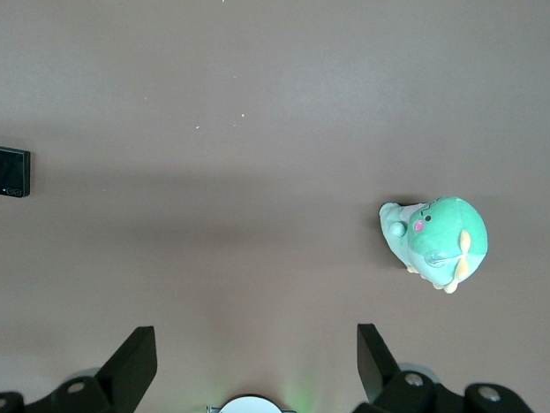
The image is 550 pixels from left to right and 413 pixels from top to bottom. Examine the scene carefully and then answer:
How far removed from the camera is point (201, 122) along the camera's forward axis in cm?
58.5

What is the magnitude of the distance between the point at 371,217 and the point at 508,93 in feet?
0.999

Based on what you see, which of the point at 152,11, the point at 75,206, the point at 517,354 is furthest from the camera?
the point at 517,354

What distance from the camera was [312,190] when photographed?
0.607 metres

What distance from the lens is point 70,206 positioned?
2.048 ft

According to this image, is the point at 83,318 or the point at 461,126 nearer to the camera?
the point at 461,126

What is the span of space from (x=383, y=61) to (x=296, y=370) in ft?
1.967

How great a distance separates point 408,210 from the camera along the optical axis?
1.763 feet

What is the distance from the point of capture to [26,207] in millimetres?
627

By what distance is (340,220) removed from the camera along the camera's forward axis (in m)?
0.617

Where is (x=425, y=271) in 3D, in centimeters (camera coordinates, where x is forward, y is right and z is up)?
(47.3, 21.0, -9.0)

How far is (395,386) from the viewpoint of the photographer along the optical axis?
0.331 feet

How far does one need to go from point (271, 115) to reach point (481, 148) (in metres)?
0.367

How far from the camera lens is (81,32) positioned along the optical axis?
1.829 ft

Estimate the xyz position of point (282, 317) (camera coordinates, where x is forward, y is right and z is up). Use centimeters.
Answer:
(66.3, 1.4, -21.6)

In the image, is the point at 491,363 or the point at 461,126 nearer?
the point at 461,126

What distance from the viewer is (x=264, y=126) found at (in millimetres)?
584

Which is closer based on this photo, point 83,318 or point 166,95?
point 166,95

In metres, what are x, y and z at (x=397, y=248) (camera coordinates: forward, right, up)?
(0.558, 0.202, -0.070)

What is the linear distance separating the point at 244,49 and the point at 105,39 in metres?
0.230

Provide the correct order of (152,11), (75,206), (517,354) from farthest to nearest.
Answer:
1. (517,354)
2. (75,206)
3. (152,11)

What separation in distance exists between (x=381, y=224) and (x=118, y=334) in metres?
0.551

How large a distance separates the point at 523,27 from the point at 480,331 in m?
0.544
